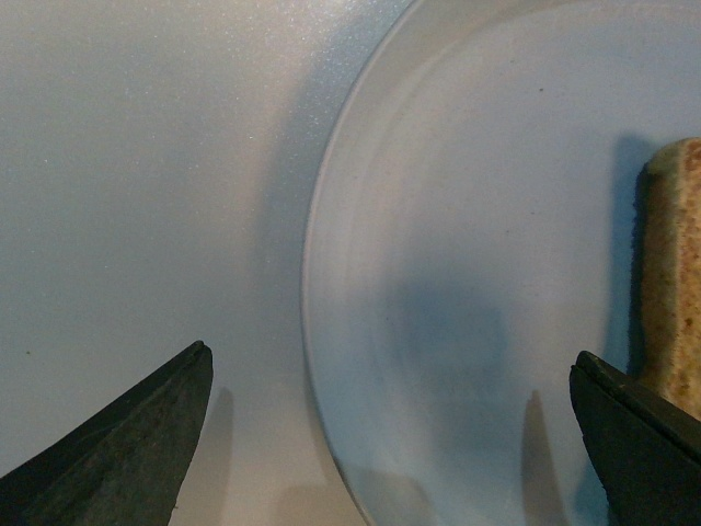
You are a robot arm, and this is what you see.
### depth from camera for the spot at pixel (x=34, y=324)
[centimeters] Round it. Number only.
12

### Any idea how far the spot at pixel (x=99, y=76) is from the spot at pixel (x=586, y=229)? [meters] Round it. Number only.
0.15

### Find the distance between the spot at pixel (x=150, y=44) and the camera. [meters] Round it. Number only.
0.13

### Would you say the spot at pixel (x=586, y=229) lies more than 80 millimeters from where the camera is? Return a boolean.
true

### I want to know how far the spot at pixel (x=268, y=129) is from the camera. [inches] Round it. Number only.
5

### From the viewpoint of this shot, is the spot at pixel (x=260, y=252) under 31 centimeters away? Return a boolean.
true

